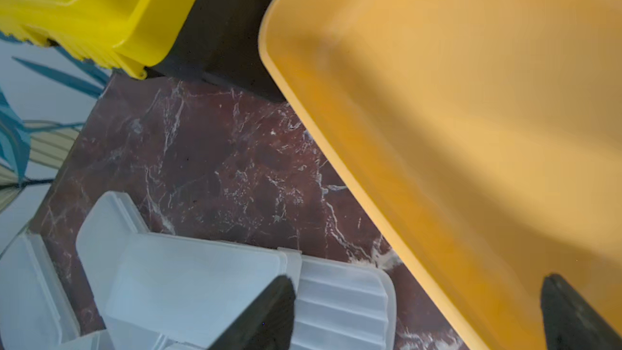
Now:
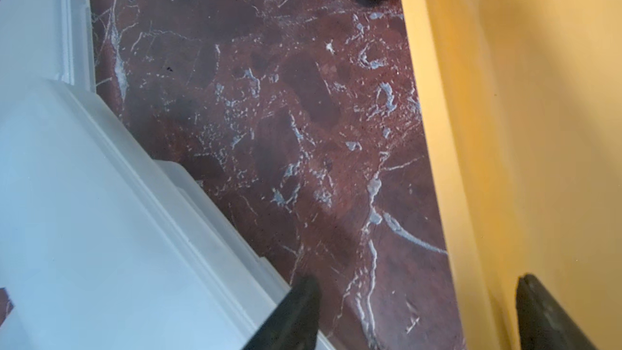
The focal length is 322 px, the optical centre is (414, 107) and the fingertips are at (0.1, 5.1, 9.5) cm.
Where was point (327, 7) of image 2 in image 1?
[264, 115]
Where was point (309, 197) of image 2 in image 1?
[291, 206]
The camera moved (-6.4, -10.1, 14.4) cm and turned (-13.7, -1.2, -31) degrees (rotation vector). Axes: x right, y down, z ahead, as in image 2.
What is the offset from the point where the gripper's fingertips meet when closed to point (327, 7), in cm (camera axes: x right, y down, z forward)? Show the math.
Same point in image 1: (264, 115)
Lens distortion: small, but non-square pixels can throw off triangulation
Estimated depth ≈ 20.3 cm
Right of the camera ≈ -5.5 cm
Down from the camera ≈ -5.9 cm
From the fingertips = (right, down, depth) − fingertips = (-5.5, -5.9, 20.3) − (0.1, 5.1, 9.5) = (-5.6, -11.0, 10.8) cm
Would closing now pinch that exact spot? no
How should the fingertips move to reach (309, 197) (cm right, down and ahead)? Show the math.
Same point in image 1: (291, 206)
Lens distortion: small
With the camera's turn undone = (291, 206) rotated by (13.7, 1.2, 31) degrees = (288, 57)
Disparity in y = 57 − 197 = -140 px
Pixels from centre = 57 − 107 = -50 px
Depth = (focal length × move down − pixels from centre × move ahead) ÷ disparity = (322 × (-10.1) − (-50) × 14.4) ÷ (-140) = (-3252.2 − (-720)) ÷ (-140) = -2532.2 ÷ (-140) = 18.1 cm
Right of the camera ≈ -5.9 cm
Down from the camera ≈ 4.7 cm
From the fingertips = (right, down, depth) − fingertips = (-5.9, 4.7, 18.1) − (0.1, 5.1, 9.5) = (-6.0, -0.4, 8.6) cm
Would closing now pinch that exact spot? no
